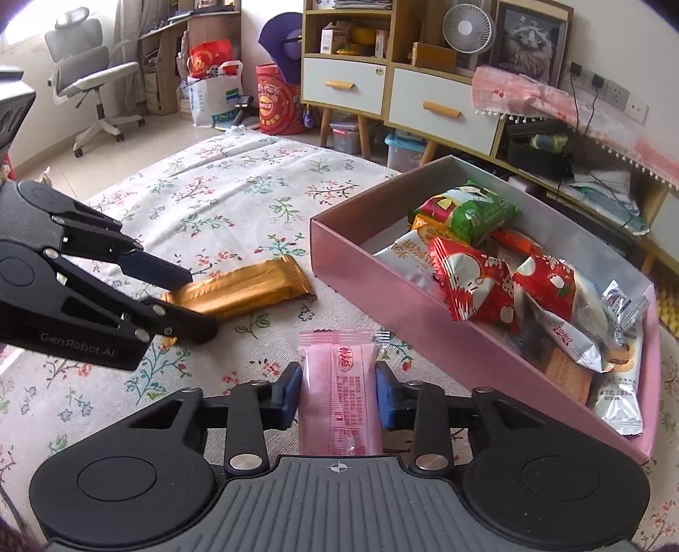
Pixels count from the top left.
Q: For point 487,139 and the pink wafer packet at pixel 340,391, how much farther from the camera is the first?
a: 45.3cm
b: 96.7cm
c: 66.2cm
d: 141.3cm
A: c
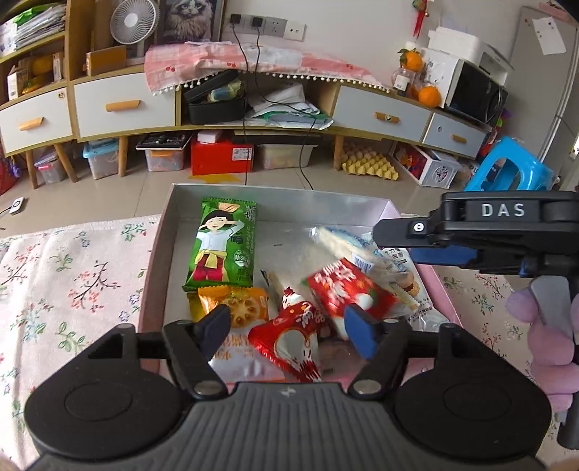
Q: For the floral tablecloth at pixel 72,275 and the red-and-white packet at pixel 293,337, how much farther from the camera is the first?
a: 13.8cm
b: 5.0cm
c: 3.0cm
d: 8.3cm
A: b
